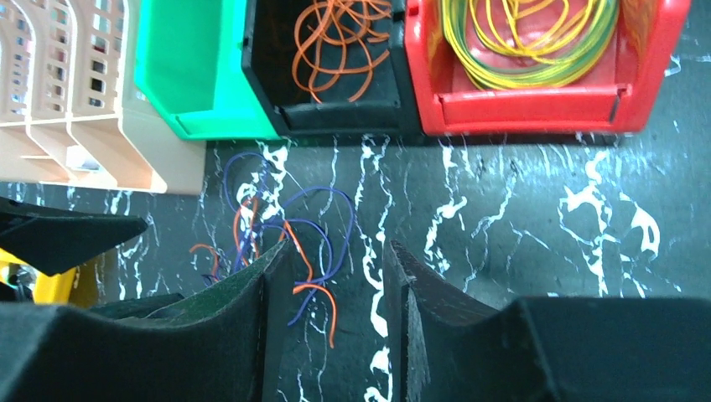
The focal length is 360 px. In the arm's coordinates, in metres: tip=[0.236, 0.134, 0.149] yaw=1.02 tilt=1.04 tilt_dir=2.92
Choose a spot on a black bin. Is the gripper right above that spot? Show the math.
Black bin: pixel (381, 113)
Where the gripper would land: (432, 240)
Offset right in the image ≈ -0.020 m
Offset up in the image ≈ 0.086 m
Image right, in the arm's axes = (cos(yaw), sin(yaw)) = (cos(1.02), sin(1.02)) = (0.523, 0.852)
Image up, in the arm's axes = (-sin(yaw), cos(yaw)) = (-0.852, 0.523)
Move = offset right * image right + offset up * image up = -0.020 * (0.523, 0.852) + 0.086 * (-0.852, 0.523) = (-0.084, 0.028) m
New position = tip + move = (0.236, 0.134) + (-0.084, 0.028) = (0.152, 0.162) m
Distance to move = sqrt((-0.084)^2 + 0.028^2) = 0.089 m
Lined up (within 0.02 m)? 0.089 >= 0.02, so no
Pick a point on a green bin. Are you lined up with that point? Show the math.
Green bin: pixel (191, 79)
Where the gripper would land: (432, 240)
Offset right in the image ≈ -0.219 m
Offset up in the image ≈ 0.152 m
Image right, in the arm's axes = (cos(yaw), sin(yaw)) = (cos(1.02), sin(1.02)) = (0.523, 0.852)
Image up, in the arm's axes = (-sin(yaw), cos(yaw)) = (-0.852, 0.523)
Move = offset right * image right + offset up * image up = -0.219 * (0.523, 0.852) + 0.152 * (-0.852, 0.523) = (-0.244, -0.107) m
New position = tip + move = (0.236, 0.134) + (-0.244, -0.107) = (-0.008, 0.027) m
Distance to move = sqrt((-0.244)^2 + (-0.107)^2) = 0.266 m
Lined up (within 0.02 m)? 0.266 >= 0.02, so no
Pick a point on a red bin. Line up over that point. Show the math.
Red bin: pixel (603, 104)
Where the gripper would land: (432, 240)
Offset right in the image ≈ 0.106 m
Offset up in the image ≈ 0.072 m
Image right, in the arm's axes = (cos(yaw), sin(yaw)) = (cos(1.02), sin(1.02)) = (0.523, 0.852)
Image up, in the arm's axes = (-sin(yaw), cos(yaw)) = (-0.852, 0.523)
Move = offset right * image right + offset up * image up = 0.106 * (0.523, 0.852) + 0.072 * (-0.852, 0.523) = (-0.006, 0.128) m
New position = tip + move = (0.236, 0.134) + (-0.006, 0.128) = (0.230, 0.262) m
Distance to move = sqrt((-0.006)^2 + 0.128^2) = 0.128 m
Lined up already (within 0.02 m)? 0.128 >= 0.02, so no
